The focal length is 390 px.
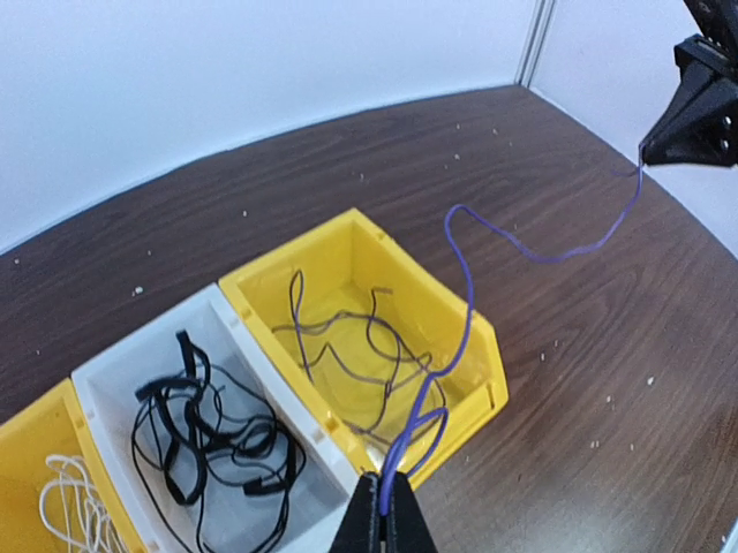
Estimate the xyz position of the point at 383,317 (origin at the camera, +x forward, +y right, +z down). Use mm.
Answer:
(324, 4, 25)

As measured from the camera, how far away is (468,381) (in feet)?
0.908

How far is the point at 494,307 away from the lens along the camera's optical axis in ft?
1.144

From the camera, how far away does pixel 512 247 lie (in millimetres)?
396

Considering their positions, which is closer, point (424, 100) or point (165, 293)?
point (165, 293)

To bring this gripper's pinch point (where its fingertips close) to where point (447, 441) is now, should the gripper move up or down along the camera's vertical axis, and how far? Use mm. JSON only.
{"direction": "down", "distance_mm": 47}

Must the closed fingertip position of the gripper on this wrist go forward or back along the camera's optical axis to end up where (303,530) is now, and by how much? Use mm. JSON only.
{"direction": "forward", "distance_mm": 129}

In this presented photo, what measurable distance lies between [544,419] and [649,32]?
654 mm

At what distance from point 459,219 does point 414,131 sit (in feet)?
0.605

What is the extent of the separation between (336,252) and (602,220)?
14.08 inches

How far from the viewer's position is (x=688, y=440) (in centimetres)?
27.0

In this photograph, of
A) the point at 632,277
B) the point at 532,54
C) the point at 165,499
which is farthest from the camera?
the point at 532,54

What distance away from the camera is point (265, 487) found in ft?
0.711

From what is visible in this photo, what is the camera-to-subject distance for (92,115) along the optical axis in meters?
0.343

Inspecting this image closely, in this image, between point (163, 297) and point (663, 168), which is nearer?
point (163, 297)

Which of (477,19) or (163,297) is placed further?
(477,19)

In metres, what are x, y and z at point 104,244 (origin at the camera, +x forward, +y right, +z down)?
(0.359, -0.307, -0.048)

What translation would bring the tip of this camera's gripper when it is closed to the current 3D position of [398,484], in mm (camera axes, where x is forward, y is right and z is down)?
(-10, 3, -7)

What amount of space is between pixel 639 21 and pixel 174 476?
2.851 ft

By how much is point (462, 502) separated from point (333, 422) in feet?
0.412

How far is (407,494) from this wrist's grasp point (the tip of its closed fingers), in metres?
0.017

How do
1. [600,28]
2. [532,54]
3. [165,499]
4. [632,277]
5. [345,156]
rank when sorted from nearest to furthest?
[165,499] < [632,277] < [345,156] < [600,28] < [532,54]

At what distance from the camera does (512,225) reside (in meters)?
0.417

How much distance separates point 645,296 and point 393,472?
1.359ft

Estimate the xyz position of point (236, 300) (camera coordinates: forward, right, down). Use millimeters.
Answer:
(239, -91, 8)

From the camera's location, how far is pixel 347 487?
0.594 feet

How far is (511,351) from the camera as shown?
32.1cm
